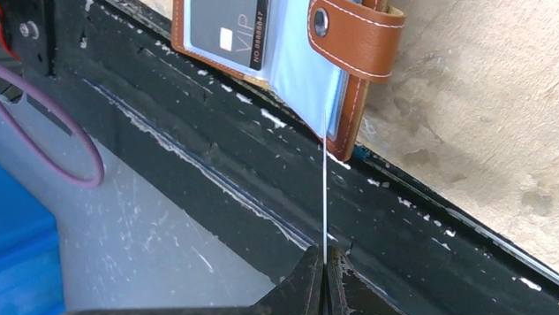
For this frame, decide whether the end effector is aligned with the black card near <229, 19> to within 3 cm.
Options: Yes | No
No
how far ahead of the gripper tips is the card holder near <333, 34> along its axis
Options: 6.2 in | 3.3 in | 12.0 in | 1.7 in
1.7 in
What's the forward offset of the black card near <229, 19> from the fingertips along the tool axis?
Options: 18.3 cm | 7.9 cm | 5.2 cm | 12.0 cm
12.0 cm
